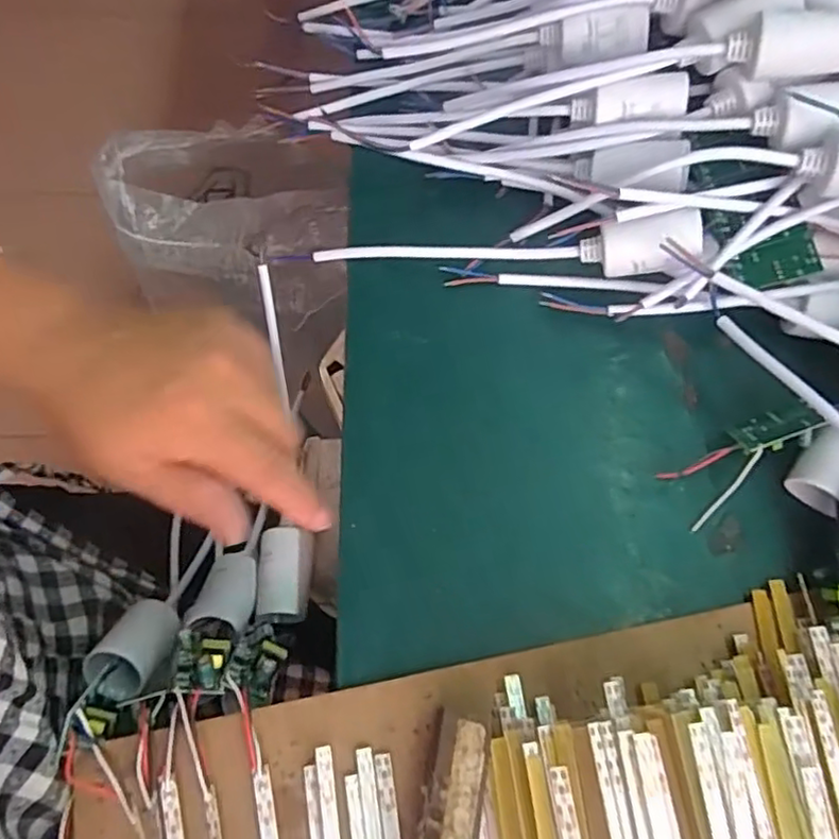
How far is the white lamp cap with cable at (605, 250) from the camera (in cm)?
33.2
